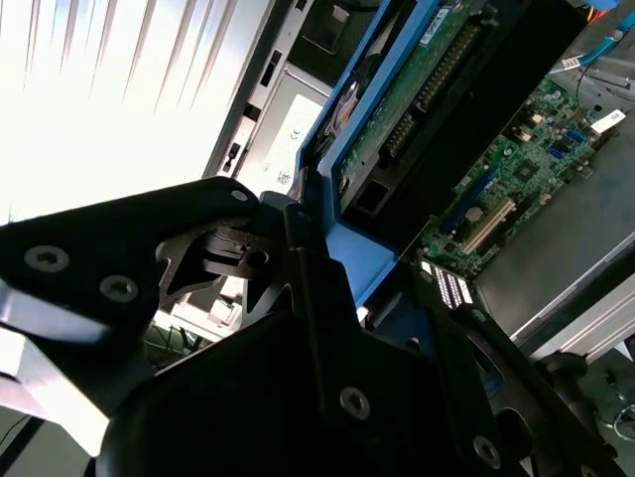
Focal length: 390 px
From where this photo was taken, how far away is pixel 311,30? Give it in m. Answer in JSON.
=> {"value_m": 0.277}
Need the closer of pixel 187,187 and pixel 391,249 to the camera. Answer in JSON.
=> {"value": "pixel 187,187"}
What depth does the camera see pixel 585,117 at? Give it in m. Answer in JSON.
=> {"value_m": 0.417}
What distance separates pixel 614,385 from the camera? Give it in m. Answer in JSON.
=> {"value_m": 1.689}
For the log: distance between pixel 232,258 and pixel 187,187? Give it in m. Answer in JSON.
=> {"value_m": 0.023}
Estimate the camera's range to pixel 181,325. Give it in m. Answer in JSON.
=> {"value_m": 0.671}
